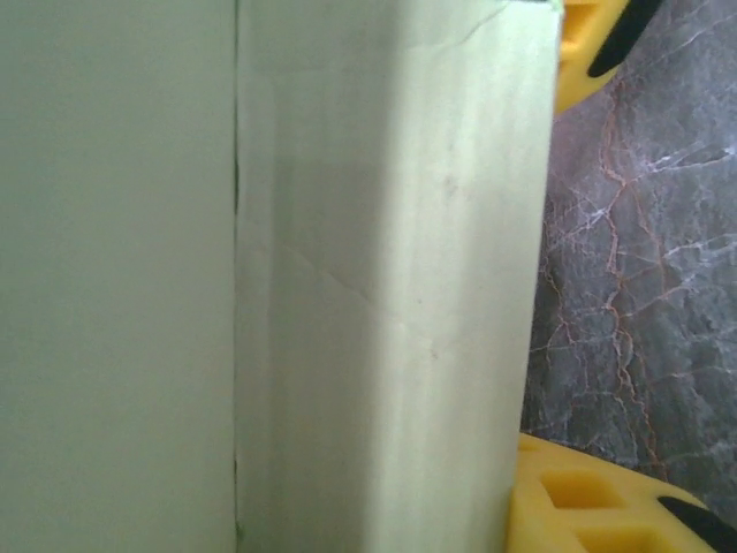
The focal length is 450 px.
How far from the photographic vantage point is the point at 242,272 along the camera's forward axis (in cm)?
6.1

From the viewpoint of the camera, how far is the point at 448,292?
54mm

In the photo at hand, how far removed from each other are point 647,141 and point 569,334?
5.5 cm

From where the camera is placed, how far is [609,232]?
0.121 metres

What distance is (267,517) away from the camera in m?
0.064

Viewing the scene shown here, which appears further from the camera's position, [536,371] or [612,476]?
[536,371]

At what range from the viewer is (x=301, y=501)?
61mm

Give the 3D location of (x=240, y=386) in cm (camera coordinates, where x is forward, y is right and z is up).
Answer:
(6.3, -1.7, -1.5)

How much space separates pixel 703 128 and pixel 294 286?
0.109m

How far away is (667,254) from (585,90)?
4.7 cm

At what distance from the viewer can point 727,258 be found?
9.8 cm

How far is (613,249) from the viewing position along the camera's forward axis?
0.392 ft

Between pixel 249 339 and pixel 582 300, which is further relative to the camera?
pixel 582 300

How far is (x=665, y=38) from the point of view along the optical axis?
119 mm

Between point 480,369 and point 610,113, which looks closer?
point 480,369

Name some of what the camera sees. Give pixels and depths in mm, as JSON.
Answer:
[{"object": "paper box", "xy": [380, 288], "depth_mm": 52}]

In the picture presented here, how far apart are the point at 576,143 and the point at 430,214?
10.6cm

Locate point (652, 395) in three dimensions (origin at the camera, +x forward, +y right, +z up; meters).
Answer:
(0.104, 0.067, -0.027)
